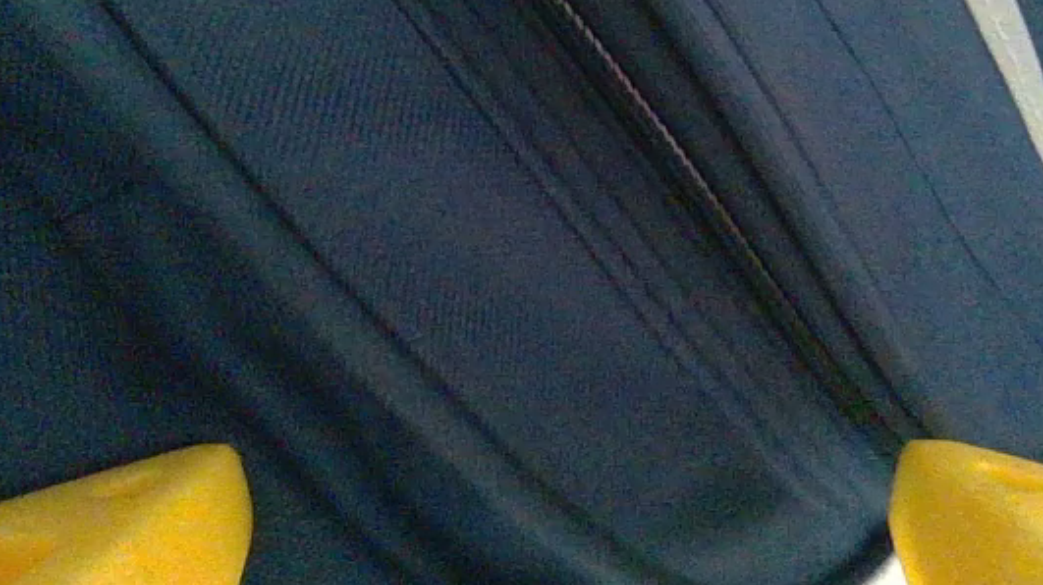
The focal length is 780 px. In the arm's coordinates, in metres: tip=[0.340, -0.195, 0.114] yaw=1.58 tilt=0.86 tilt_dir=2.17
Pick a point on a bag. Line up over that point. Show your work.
Bag: pixel (562, 138)
Spot straight below the gripper: (516, 462)
Gap right in the image ≈ 0.002 m
Gap up in the image ≈ 0.042 m
Image right, in the arm's axes = (cos(yaw), sin(yaw)) = (cos(1.58), sin(1.58)) = (-0.009, 1.000)
Image up, in the arm's axes = (-sin(yaw), cos(yaw)) = (-1.000, -0.009)
Move = gap right * image right + gap up * image up = 0.002 * (-0.009, 1.000) + 0.042 * (-1.000, -0.009) = (-0.042, 0.002) m
New position = tip + move = (0.340, -0.195) + (-0.042, 0.002) = (0.298, -0.193) m
Distance to move = sqrt((-0.042)^2 + 0.002^2) = 0.042 m
Lined up to begin with (within 0.02 m)? 0.042 >= 0.02, so no
